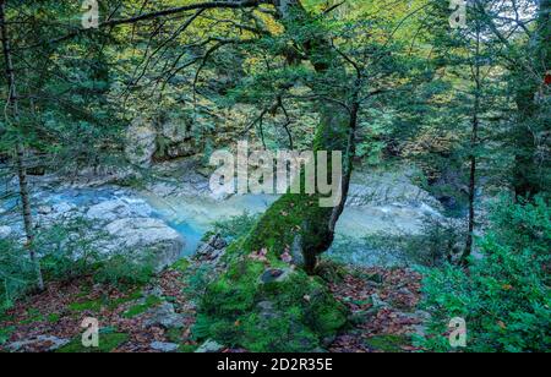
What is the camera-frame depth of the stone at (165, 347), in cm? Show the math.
Edge pixels: (149, 345), (178, 348)
Physical span parallel to the image plane ≈ 32.3 cm
Span in the image = √((178 − 149)² + (348 − 345)²) = 29 px
Focal length ≈ 350 px
Depth = focal length × physical span ÷ span in the image = 350 × 32.3 ÷ 29 = 389.8 cm
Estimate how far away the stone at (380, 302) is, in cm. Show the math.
Edge pixels: (371, 294), (386, 307)
Physical span parallel to the image plane ≈ 26.8 cm
Span in the image = √((386 − 371)² + (307 − 294)²) = 20 px
Depth = focal length × physical span ÷ span in the image = 350 × 26.8 ÷ 20 = 469.0 cm
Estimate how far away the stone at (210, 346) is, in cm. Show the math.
Edge pixels: (196, 349), (223, 348)
Physical span parallel to the image plane ≈ 27.0 cm
Span in the image = √((223 − 196)² + (349 − 348)²) = 27 px
Depth = focal length × physical span ÷ span in the image = 350 × 27.0 ÷ 27 = 350.0 cm
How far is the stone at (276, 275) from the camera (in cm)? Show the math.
Edge pixels: (260, 277), (289, 273)
Physical span parallel to the image plane ≈ 33.5 cm
Span in the image = √((289 − 260)² + (277 − 273)²) = 29 px
Depth = focal length × physical span ÷ span in the image = 350 × 33.5 ÷ 29 = 404.3 cm
